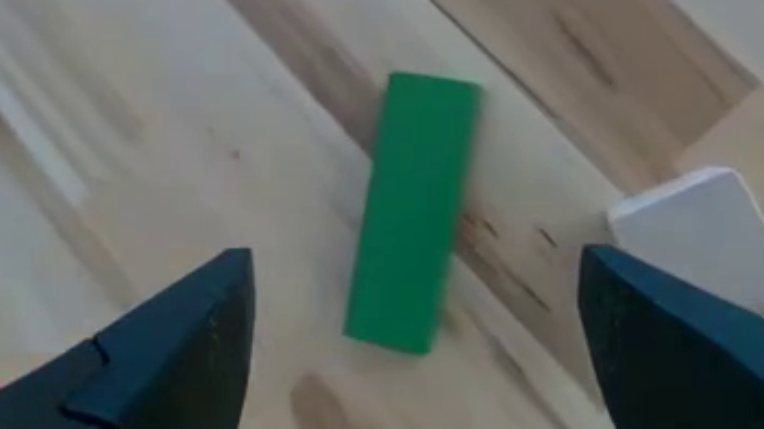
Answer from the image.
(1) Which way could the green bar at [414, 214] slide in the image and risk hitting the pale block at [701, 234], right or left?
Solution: right
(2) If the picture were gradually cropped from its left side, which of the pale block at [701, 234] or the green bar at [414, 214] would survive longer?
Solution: the pale block
